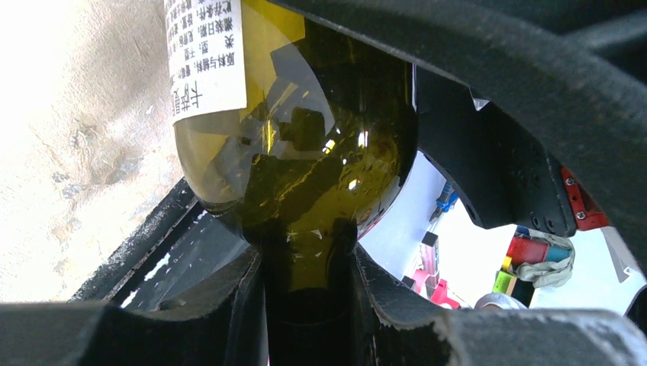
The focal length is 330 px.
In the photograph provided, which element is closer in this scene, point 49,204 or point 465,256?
point 49,204

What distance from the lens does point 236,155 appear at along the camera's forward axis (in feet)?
0.28

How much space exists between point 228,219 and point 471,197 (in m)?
0.10

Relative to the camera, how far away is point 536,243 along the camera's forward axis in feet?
7.52

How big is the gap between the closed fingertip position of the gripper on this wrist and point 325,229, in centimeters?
5.8

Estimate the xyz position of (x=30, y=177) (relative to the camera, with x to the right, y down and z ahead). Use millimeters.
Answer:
(-124, -3, 135)

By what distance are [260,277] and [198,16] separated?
2.77 inches

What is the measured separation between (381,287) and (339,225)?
0.067ft

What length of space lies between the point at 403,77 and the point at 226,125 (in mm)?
50

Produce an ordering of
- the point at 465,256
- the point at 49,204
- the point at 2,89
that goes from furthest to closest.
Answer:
the point at 465,256 > the point at 49,204 > the point at 2,89

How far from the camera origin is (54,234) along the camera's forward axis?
5.86 inches

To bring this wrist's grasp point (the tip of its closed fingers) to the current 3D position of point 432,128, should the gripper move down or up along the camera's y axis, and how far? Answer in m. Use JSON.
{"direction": "up", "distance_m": 0.047}

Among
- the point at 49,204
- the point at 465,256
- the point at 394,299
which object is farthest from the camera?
the point at 465,256

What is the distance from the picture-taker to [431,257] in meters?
0.73

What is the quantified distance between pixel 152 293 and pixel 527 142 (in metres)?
0.21

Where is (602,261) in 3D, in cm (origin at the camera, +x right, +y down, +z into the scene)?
(179.0, 50.5, 212.2)

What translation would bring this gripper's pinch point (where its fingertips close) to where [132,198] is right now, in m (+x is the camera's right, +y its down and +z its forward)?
(-0.097, -0.017, 0.026)

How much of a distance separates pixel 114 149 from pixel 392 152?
0.14m

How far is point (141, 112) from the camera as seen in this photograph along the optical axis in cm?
16.4

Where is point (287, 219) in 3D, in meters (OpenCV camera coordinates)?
(-0.011, 0.009, 0.088)

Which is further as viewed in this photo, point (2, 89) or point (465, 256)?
point (465, 256)

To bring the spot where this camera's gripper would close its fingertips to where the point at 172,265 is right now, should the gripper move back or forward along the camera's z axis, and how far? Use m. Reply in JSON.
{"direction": "forward", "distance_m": 0.056}

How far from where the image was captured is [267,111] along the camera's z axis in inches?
3.16

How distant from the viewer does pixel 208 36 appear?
0.249 ft

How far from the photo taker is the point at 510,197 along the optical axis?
13.5 cm

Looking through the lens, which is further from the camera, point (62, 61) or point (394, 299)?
point (62, 61)

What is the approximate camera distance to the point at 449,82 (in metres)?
0.14
